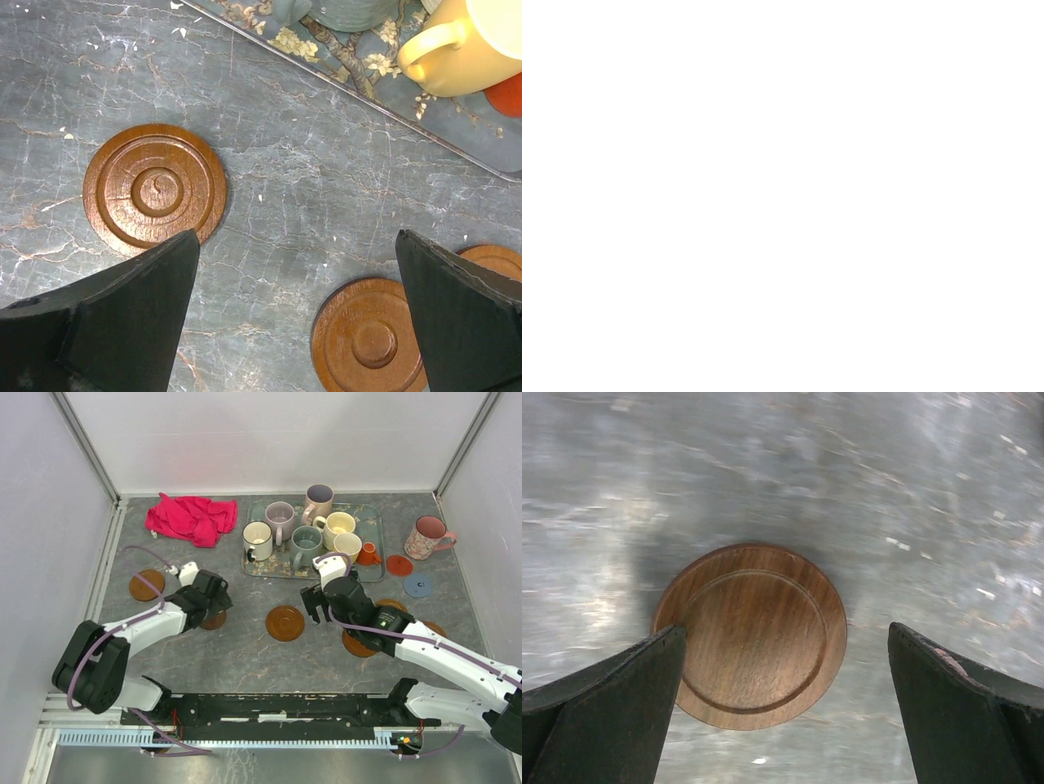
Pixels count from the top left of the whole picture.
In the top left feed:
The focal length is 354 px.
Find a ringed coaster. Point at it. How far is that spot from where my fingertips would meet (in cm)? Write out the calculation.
Where the fingertips would meet: at (296, 236), depth ≈ 15.0 cm
Ringed coaster: at (156, 189), depth ≈ 28.3 cm
Ahead = object depth - fingertip depth = 28.3 - 15.0 = 13.3 cm
Right of the fingertips ≈ -11.4 cm
Down from the fingertips ≈ -2.3 cm
Straight-line distance = sqrt(ahead^2 + right^2 + down^2) = sqrt(13.3^2 + (-11.4)^2 + (-2.3)^2) = 17.7 cm
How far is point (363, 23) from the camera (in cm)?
30.8
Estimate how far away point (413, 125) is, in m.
0.309
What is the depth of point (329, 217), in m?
0.307
